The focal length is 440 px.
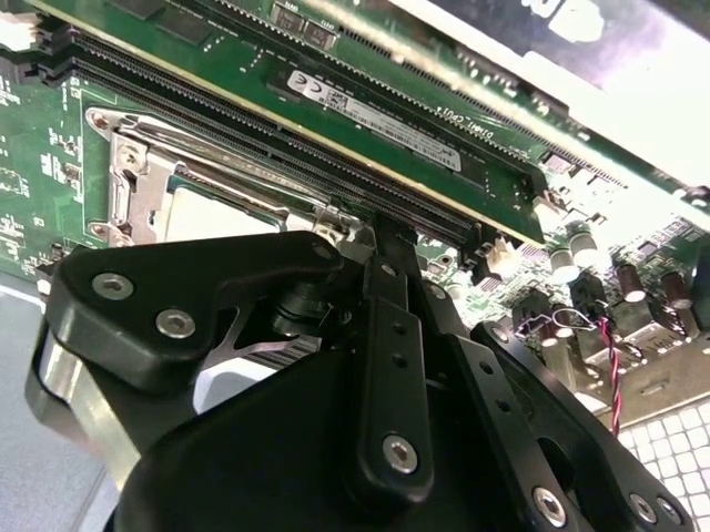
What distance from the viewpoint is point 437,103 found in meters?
0.120

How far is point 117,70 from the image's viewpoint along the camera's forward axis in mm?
125

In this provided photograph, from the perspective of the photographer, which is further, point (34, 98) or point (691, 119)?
point (34, 98)

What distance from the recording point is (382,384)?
0.248 ft

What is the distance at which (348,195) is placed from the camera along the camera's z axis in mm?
145

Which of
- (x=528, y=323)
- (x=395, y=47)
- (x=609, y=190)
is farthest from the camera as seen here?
(x=528, y=323)

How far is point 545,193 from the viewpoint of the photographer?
12.2 centimetres

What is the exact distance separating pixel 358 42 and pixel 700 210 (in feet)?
0.288

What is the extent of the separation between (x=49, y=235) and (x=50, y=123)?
0.063 m

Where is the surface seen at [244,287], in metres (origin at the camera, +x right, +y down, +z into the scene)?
(-0.022, 0.005, 0.090)

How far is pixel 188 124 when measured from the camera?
5.27 inches

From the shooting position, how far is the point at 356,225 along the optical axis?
0.506 feet

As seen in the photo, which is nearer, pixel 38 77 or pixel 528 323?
pixel 38 77

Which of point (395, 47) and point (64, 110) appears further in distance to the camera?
point (64, 110)

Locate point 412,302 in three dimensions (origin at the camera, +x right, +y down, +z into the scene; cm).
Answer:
(1.6, 1.1, 12.1)

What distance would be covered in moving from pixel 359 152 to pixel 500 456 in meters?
0.067

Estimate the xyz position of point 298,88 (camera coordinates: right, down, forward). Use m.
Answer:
(-0.013, -0.041, 0.102)

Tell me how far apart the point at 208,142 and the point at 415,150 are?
7.0 centimetres

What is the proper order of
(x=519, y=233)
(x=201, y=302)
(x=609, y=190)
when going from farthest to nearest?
(x=609, y=190) > (x=519, y=233) > (x=201, y=302)

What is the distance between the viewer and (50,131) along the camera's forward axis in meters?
0.147

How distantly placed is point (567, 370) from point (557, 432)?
88 mm

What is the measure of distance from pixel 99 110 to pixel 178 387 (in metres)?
0.109

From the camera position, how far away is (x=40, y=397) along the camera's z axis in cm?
7.4
